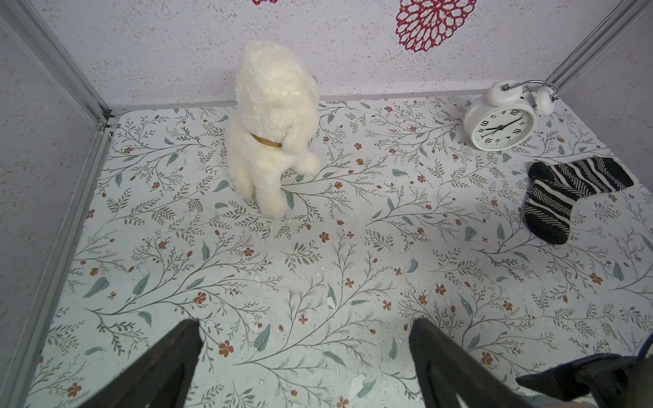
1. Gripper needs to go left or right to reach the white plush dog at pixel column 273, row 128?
left
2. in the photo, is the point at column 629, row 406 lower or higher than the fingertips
lower
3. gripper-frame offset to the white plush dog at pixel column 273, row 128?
4.5 centimetres to the left, 3.8 centimetres up and 22.1 centimetres forward
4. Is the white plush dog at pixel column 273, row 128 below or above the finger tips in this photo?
above
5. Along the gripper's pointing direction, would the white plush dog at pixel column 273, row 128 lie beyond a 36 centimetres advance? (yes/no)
no
